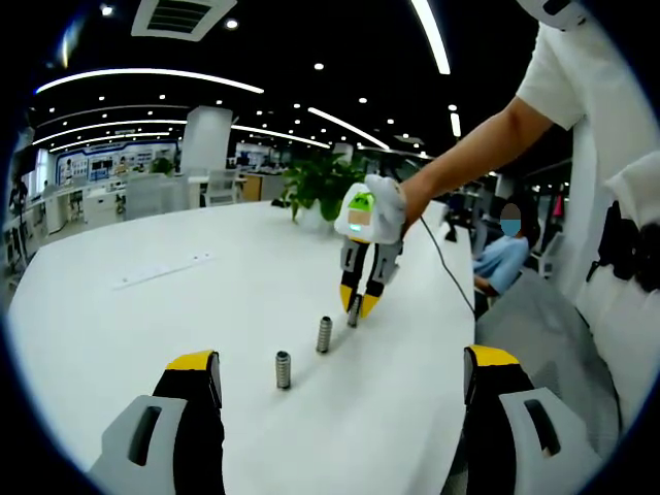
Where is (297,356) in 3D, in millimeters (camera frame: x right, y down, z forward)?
(-55, 141, 266)

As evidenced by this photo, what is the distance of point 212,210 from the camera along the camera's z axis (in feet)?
3.058

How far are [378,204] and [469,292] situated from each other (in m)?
0.459

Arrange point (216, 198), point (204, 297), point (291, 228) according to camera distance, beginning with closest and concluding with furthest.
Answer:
1. point (204, 297)
2. point (291, 228)
3. point (216, 198)

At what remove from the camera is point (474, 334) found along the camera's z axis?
366mm

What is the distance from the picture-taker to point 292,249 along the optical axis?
2.048 feet

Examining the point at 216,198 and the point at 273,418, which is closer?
the point at 273,418

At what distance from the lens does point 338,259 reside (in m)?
0.598

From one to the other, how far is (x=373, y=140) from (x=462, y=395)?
6.226 meters

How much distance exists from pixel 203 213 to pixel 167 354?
82.5 centimetres

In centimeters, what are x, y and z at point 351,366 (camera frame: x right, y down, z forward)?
(1.7, 15.3, 26.1)

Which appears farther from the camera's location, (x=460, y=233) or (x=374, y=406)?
(x=460, y=233)

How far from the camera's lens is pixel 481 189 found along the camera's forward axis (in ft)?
14.756

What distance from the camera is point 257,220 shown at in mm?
858

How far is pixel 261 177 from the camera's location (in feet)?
14.469

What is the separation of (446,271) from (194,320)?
0.666 meters

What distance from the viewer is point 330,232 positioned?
0.833m
